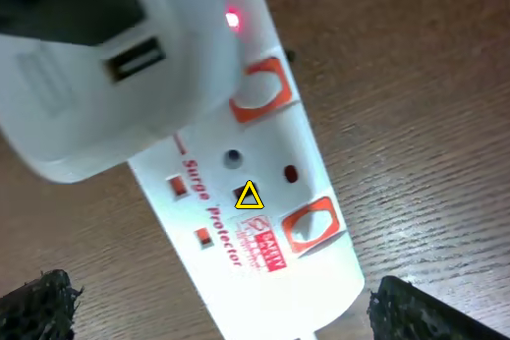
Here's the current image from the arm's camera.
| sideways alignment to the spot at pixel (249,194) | right by 0.8 centimeters |
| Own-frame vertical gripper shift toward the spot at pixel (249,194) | up |
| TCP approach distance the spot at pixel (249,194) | 3.0 centimeters |
